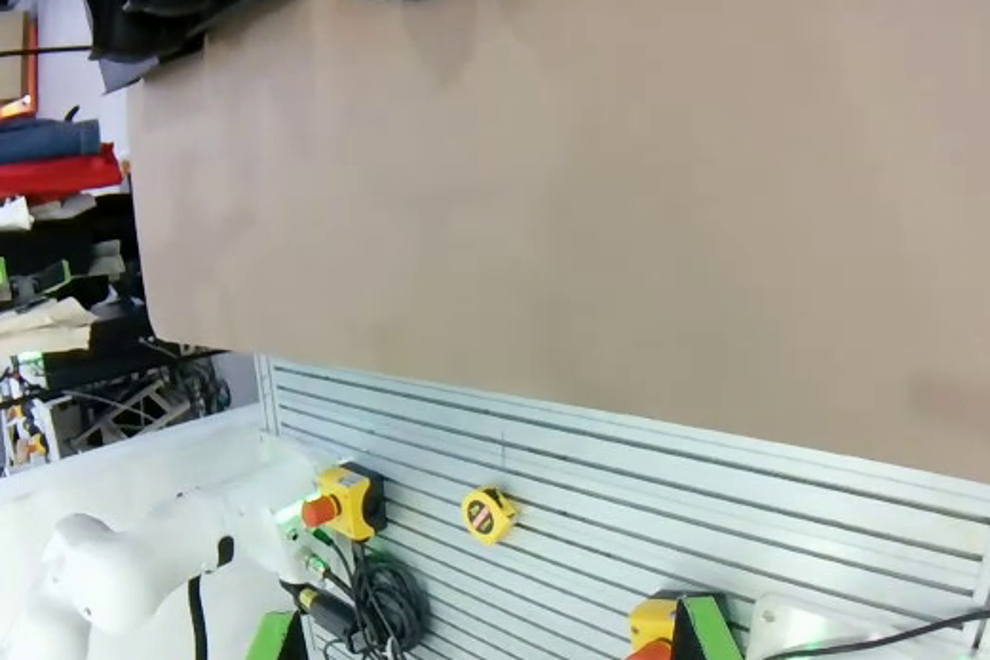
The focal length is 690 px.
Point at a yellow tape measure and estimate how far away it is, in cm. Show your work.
Pixel: (489, 514)
Opposite edges: (468, 494), (506, 532)
Apparent span = sqrt((506 - 468)^2 + (532 - 494)^2) = 54 px
Real span ≈ 5.9 cm
Distance from the camera = focal length * real span / apparent span = 690 * 5.9 / 54 = 75.4 cm
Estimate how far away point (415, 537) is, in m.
0.883
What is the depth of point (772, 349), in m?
0.358
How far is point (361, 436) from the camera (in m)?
0.905
